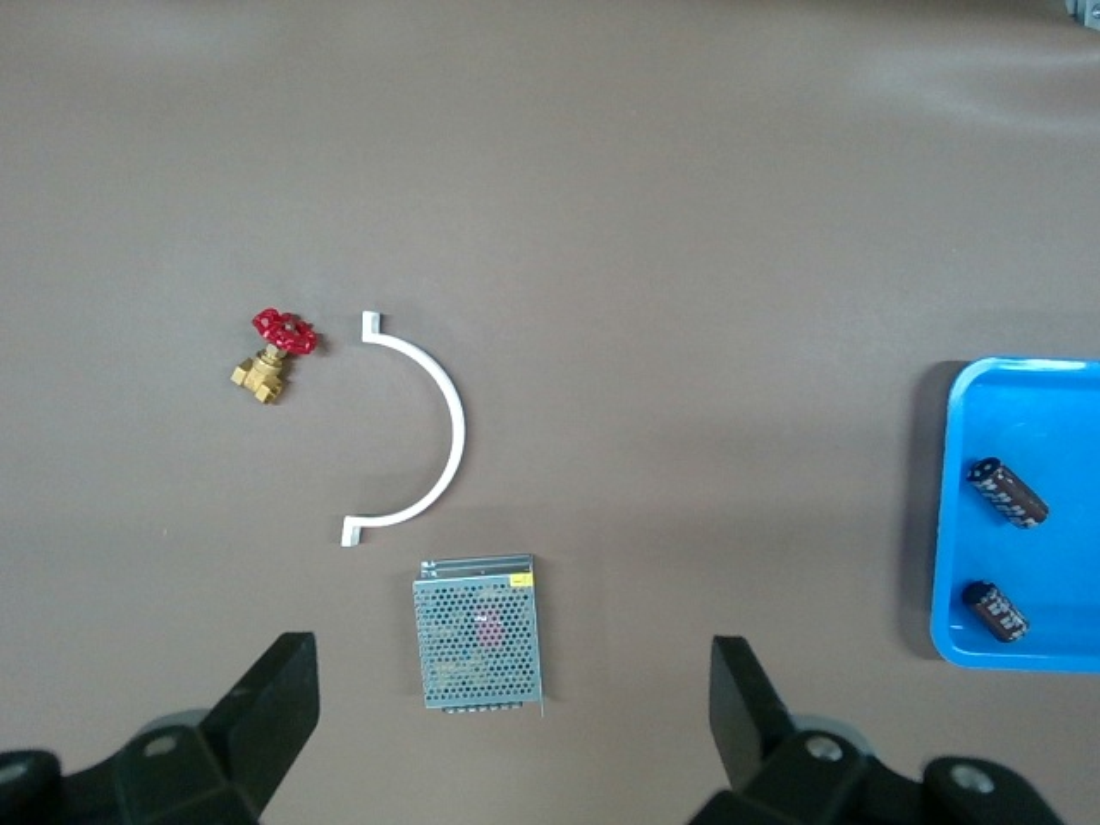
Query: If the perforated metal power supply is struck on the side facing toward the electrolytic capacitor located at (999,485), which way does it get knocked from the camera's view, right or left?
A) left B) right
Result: A) left
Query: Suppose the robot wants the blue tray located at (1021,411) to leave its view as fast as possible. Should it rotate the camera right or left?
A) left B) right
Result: A) left
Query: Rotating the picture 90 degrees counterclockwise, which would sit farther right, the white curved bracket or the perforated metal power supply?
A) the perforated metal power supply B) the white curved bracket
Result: A) the perforated metal power supply
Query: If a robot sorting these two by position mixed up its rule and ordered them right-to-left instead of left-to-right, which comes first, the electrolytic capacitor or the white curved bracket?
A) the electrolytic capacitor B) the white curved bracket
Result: A) the electrolytic capacitor
